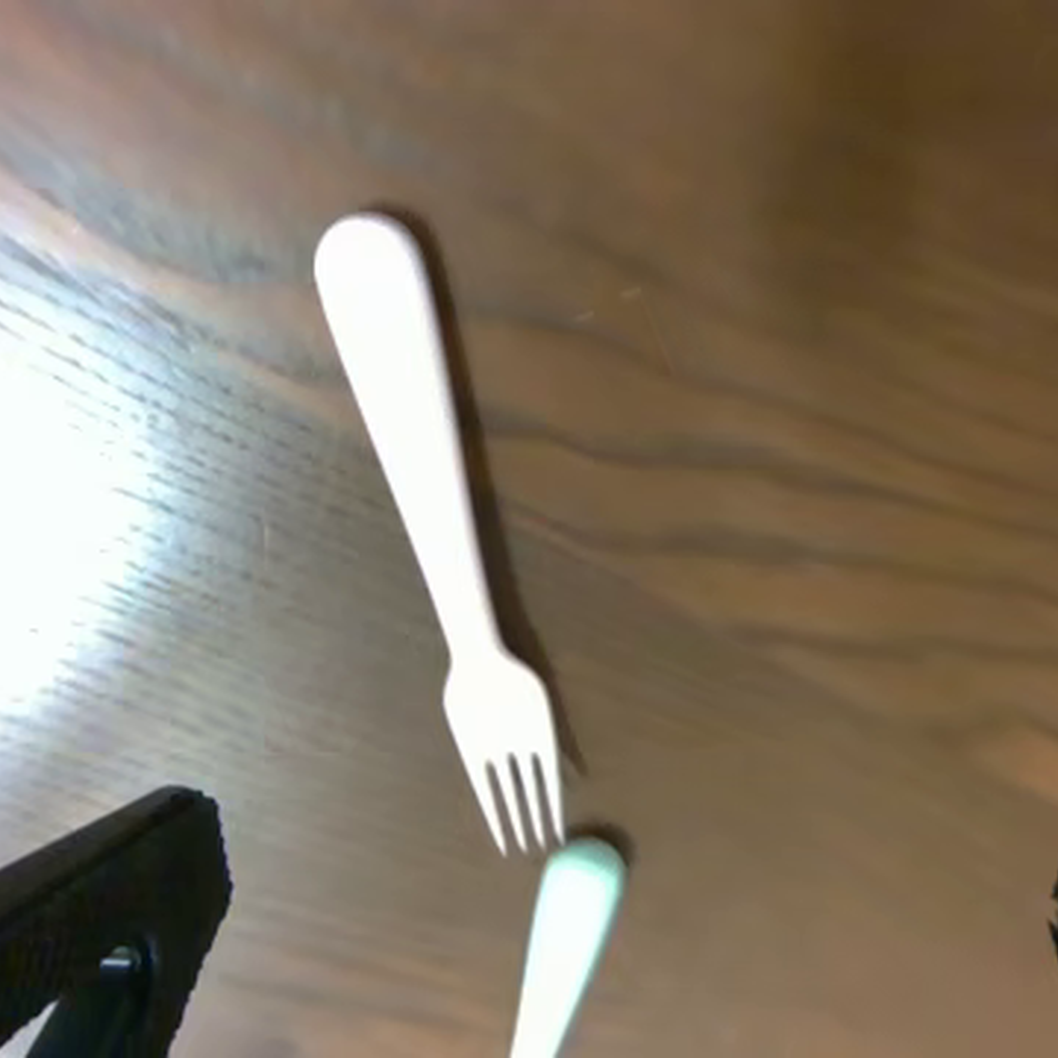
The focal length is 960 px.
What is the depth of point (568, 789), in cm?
26.2
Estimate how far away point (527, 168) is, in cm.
20.1
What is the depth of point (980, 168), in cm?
21.2
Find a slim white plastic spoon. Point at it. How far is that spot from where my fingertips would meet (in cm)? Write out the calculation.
Where the fingertips would meet: at (629, 875), depth ≈ 9.5 cm
Slim white plastic spoon: at (586, 871), depth ≈ 26.5 cm
Ahead = object depth - fingertip depth = 26.5 - 9.5 = 17.0 cm
Right of the fingertips ≈ -1.2 cm
Down from the fingertips ≈ 6.2 cm
Total distance = sqrt(ahead^2 + right^2 + down^2) = sqrt(17.0^2 + (-1.2)^2 + 6.2^2) = 18.1 cm
